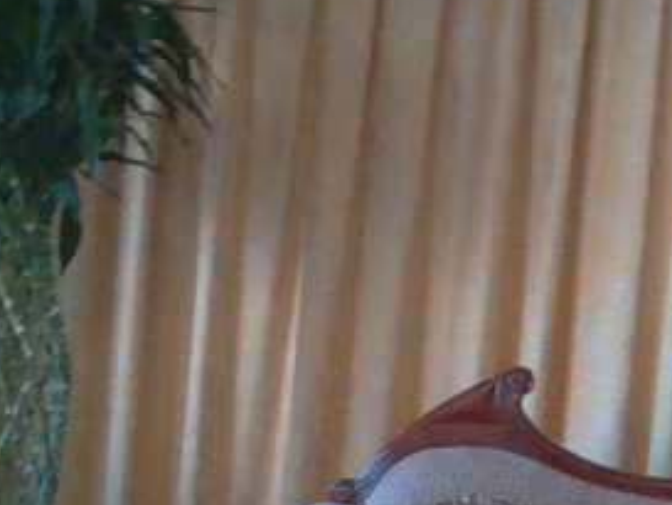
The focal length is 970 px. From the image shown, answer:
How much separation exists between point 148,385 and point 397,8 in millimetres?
1155

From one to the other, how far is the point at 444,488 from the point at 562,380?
2.317ft

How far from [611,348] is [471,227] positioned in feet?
1.503

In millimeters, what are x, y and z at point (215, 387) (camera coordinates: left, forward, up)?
(308, 2533, -353)

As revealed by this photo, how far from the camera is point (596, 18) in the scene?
2376 mm

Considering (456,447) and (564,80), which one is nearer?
(456,447)

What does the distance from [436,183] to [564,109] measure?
0.364m

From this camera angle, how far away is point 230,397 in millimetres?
2526

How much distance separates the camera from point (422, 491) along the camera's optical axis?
1.786 metres

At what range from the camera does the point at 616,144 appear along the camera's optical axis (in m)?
2.347

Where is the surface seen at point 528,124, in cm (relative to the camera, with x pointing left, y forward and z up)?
(-47.8, 239.7, 31.6)

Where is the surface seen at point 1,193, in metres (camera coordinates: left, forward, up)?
(0.629, 1.919, 0.108)

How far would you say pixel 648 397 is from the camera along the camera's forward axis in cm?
230.2

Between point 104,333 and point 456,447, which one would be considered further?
point 104,333

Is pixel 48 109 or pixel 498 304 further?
pixel 498 304

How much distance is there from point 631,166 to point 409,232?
0.571m

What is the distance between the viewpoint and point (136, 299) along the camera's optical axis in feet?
8.448

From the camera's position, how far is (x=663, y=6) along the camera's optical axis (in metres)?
2.343

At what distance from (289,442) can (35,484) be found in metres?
0.680

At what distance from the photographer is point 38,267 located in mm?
1981

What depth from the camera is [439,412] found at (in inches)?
74.30
